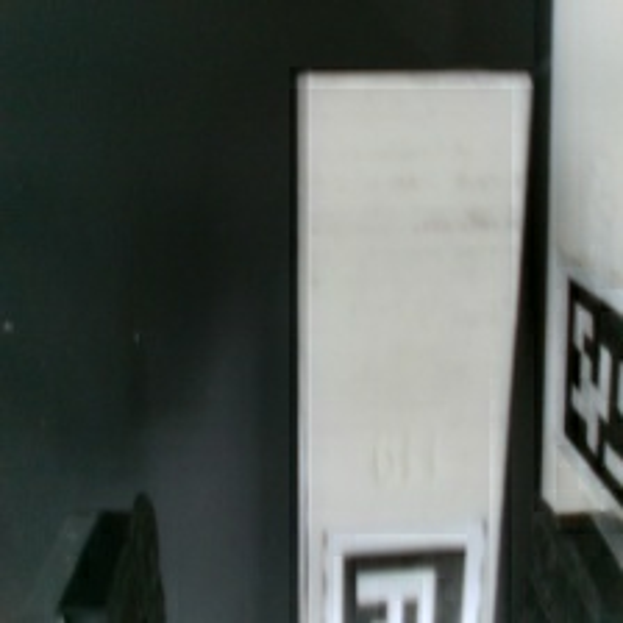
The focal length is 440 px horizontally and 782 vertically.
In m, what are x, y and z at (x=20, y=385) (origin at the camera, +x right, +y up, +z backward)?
(-0.061, -0.009, -0.091)

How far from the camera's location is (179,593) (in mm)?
102

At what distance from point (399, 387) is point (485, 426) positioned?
0.014 meters

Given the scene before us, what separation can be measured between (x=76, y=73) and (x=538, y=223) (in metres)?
0.095

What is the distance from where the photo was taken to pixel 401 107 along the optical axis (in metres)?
0.061

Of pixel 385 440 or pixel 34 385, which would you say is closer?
pixel 385 440

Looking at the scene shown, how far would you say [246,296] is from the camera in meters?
0.093

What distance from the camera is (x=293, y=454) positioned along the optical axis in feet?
0.324

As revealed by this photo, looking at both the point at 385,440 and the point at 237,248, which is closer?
the point at 385,440

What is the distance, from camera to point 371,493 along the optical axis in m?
0.069

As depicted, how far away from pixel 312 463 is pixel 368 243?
21mm

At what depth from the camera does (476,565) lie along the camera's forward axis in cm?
7.3

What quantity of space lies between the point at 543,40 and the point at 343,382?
61 mm

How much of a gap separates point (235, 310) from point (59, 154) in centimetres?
3.7

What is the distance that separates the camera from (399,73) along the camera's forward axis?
0.088 m

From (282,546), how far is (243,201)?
4.6 centimetres

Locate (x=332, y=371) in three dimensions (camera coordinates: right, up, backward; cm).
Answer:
(0.2, -0.6, -6.6)

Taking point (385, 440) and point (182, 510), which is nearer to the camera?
point (385, 440)

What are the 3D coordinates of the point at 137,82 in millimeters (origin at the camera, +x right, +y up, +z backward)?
(-34, 24, -84)

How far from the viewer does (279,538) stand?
0.102 m

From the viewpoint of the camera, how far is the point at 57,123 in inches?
3.32
